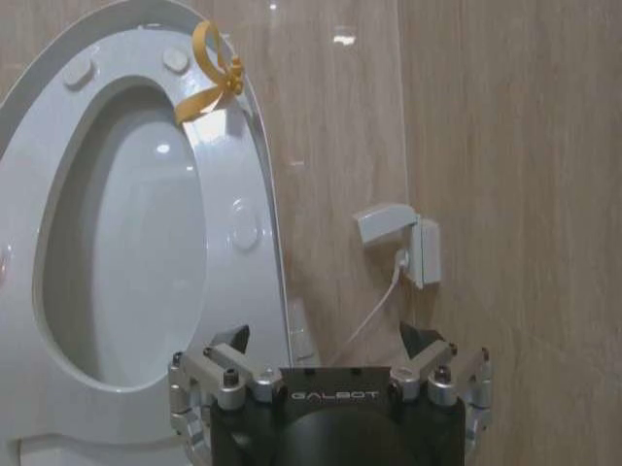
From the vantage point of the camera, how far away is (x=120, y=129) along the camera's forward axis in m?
0.43

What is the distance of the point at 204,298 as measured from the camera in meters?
0.36

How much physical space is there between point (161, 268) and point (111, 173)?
0.12m

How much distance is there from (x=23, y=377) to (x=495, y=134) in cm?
61.2

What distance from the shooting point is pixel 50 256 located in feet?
1.22

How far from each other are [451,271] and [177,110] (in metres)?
0.48

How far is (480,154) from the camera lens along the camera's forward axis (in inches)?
17.83

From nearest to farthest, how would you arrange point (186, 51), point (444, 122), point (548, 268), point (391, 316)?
point (548, 268), point (186, 51), point (444, 122), point (391, 316)

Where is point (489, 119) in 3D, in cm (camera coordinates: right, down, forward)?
(23.7, -12.2, 42.7)

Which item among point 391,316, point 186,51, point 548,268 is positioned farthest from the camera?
point 391,316

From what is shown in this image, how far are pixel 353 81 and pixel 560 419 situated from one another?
603 mm

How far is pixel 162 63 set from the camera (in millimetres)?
422

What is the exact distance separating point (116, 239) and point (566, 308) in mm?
544

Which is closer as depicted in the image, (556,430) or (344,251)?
(556,430)

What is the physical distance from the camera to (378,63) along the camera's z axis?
28.89 inches

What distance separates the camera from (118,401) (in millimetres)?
363

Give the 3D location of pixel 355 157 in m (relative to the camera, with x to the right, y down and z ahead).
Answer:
(0.090, -0.141, 0.727)

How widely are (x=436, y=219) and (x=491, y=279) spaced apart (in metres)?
0.18

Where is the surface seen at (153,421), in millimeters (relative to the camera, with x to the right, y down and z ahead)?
(-195, 164, 371)

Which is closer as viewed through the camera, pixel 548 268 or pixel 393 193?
pixel 548 268

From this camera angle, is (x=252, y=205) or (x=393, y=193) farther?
(x=393, y=193)

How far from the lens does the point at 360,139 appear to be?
0.73m

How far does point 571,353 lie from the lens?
0.32 meters
